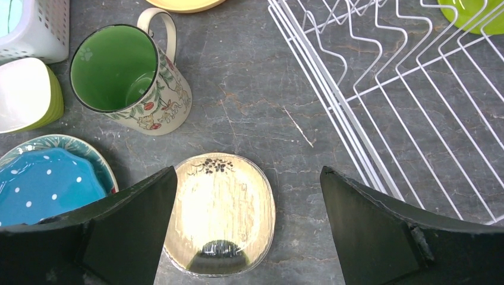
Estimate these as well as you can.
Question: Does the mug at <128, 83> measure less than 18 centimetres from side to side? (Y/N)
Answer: Y

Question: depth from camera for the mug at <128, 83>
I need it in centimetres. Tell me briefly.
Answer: I'd estimate 35.7 centimetres.

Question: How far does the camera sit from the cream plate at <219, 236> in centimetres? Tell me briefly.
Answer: That's 32.6 centimetres.

